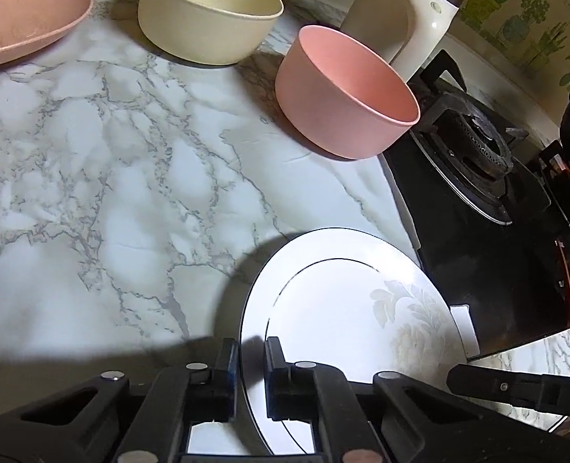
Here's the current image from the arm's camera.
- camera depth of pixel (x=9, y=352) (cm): 12.0
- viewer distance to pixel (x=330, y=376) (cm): 9.9
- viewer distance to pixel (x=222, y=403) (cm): 9.5
